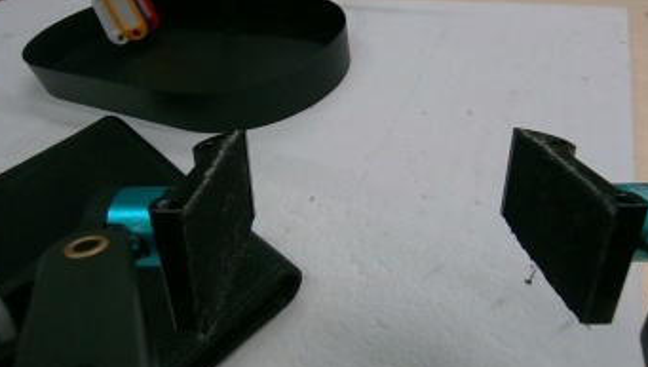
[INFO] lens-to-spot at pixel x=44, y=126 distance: 31.6 cm.
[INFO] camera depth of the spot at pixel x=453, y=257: 16.6 cm.
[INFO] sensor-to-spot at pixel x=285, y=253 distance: 18.5 cm.
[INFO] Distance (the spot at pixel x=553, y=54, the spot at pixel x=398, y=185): 15.7 cm.
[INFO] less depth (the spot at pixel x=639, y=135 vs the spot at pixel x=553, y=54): The spot at pixel x=639, y=135.
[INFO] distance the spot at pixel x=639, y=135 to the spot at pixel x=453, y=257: 12.5 cm.
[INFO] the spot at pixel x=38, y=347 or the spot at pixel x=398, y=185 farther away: The spot at pixel x=398, y=185.
